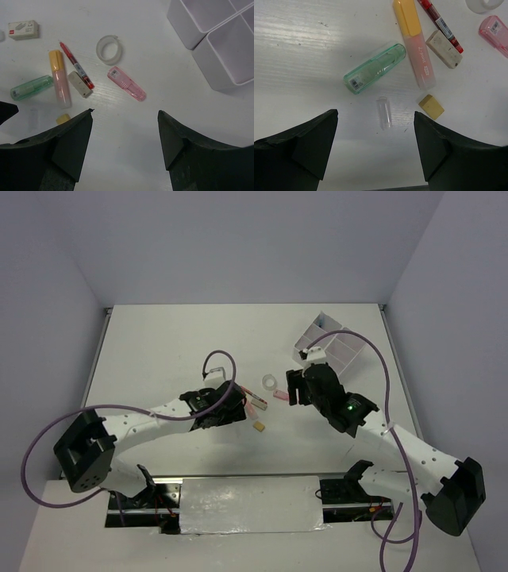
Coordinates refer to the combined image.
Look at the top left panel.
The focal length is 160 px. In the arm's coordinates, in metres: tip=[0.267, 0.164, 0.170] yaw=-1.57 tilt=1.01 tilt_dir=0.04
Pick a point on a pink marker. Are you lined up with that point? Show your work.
Pink marker: at (127, 83)
Spot straight below the gripper: (132, 115)
Gap right in the picture ~ -0.010 m
Gap up in the picture ~ 0.059 m
Picture right, in the arm's axes = (cos(yaw), sin(yaw)) = (cos(-1.57), sin(-1.57)) = (0.001, -1.000)
Picture up, in the arm's axes = (-sin(yaw), cos(yaw)) = (1.000, 0.001)
Move = gap right * picture right + gap up * picture up = -0.010 * (0.001, -1.000) + 0.059 * (1.000, 0.001) = (0.059, 0.010) m
New position = tip + move = (0.267, 0.164) + (0.059, 0.010) = (0.326, 0.174) m
Length of the move = sqrt(0.059**2 + 0.010**2) = 0.060 m
Lined up (within 0.02 m)? 0.060 >= 0.02, so no
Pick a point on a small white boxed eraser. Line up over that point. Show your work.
Small white boxed eraser: at (23, 30)
Spot straight below the gripper: (132, 115)
Gap right in the picture ~ -0.219 m
Gap up in the picture ~ 0.169 m
Picture right, in the arm's axes = (cos(yaw), sin(yaw)) = (cos(-1.57), sin(-1.57)) = (0.001, -1.000)
Picture up, in the arm's axes = (-sin(yaw), cos(yaw)) = (1.000, 0.001)
Move = gap right * picture right + gap up * picture up = -0.219 * (0.001, -1.000) + 0.169 * (1.000, 0.001) = (0.169, 0.219) m
New position = tip + move = (0.267, 0.164) + (0.169, 0.219) = (0.436, 0.383) m
Length of the move = sqrt(0.169**2 + 0.219**2) = 0.277 m
Already lined up (within 0.02 m)? 0.277 >= 0.02, so no
